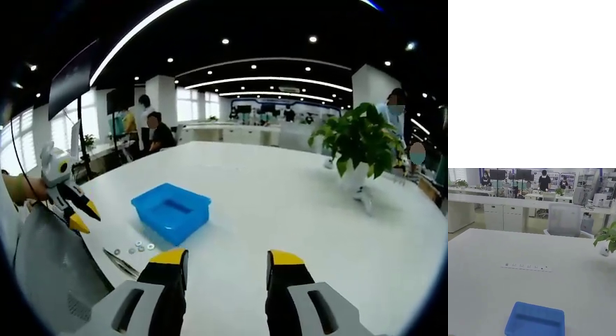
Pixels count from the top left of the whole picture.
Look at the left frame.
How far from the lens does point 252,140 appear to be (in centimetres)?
265.6

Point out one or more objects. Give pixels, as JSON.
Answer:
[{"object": "plant", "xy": [357, 143]}]

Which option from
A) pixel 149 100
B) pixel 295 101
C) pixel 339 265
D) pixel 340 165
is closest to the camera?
pixel 339 265

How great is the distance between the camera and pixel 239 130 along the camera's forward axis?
8.880 ft

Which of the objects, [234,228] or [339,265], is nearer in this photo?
[339,265]

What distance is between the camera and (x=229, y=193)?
0.445 m

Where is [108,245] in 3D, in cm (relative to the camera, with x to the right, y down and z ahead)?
(-25.9, 14.6, 22.2)

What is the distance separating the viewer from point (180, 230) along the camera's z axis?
247 millimetres

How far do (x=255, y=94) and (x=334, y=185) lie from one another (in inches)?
216.51

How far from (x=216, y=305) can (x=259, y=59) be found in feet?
13.565

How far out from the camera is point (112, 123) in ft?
4.649

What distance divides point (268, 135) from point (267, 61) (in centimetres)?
214.2

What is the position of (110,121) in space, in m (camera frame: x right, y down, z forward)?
(-1.570, -0.787, 1.427)

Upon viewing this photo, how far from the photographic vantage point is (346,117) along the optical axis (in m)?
0.367

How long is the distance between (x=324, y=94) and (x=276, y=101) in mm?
1896

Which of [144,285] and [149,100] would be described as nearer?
[144,285]

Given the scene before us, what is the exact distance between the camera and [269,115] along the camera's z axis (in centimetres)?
490.6

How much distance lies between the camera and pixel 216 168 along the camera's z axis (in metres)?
0.642
